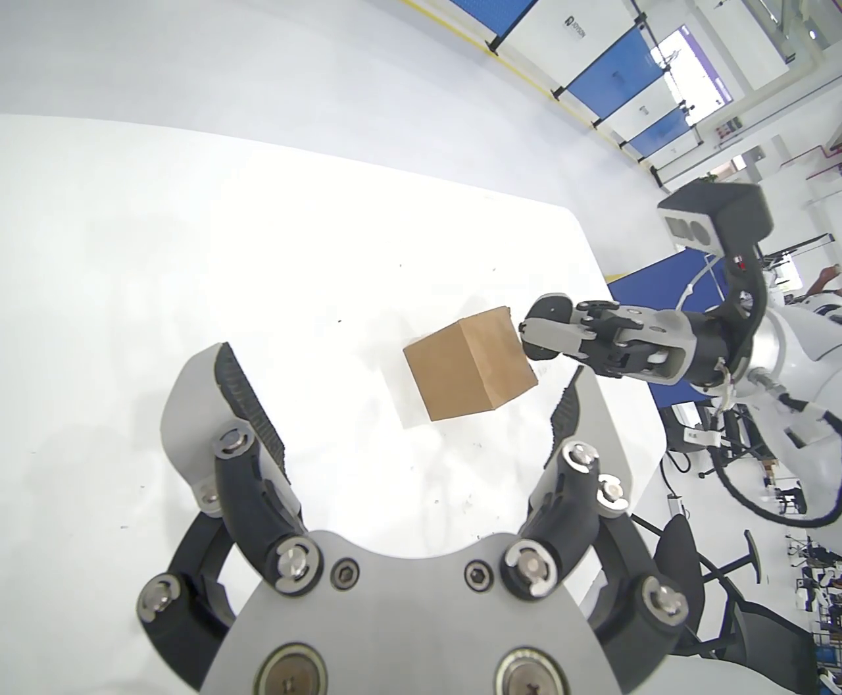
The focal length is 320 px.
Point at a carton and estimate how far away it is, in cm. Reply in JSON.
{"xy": [466, 370], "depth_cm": 27.1}
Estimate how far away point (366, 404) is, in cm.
28.3
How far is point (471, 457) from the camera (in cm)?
33.8
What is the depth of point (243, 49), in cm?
116.3
